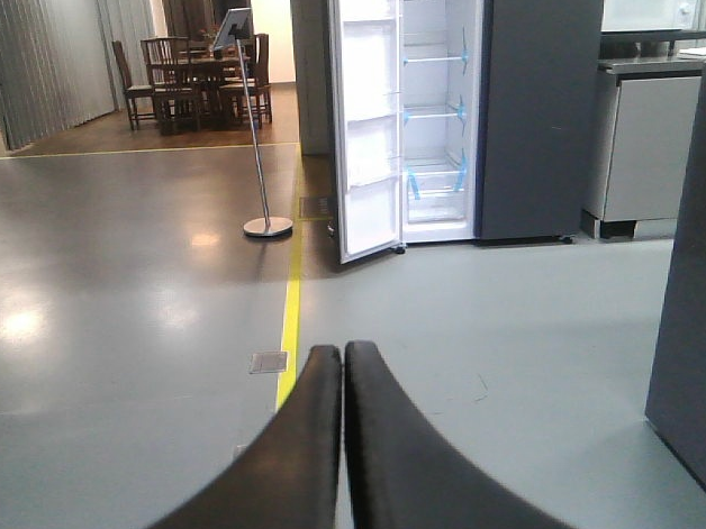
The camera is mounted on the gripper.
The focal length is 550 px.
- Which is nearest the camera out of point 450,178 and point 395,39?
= point 395,39
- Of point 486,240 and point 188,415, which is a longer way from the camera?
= point 486,240
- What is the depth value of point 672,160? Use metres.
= 2.52
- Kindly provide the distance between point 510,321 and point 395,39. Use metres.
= 1.18
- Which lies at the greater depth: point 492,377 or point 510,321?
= point 510,321
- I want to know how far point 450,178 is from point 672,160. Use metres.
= 0.98
